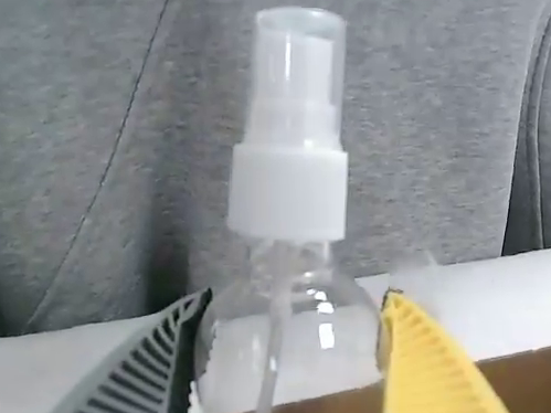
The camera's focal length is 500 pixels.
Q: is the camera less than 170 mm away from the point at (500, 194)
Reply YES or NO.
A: NO
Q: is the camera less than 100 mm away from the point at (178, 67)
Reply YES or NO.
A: NO
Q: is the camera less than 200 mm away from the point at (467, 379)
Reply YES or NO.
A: YES
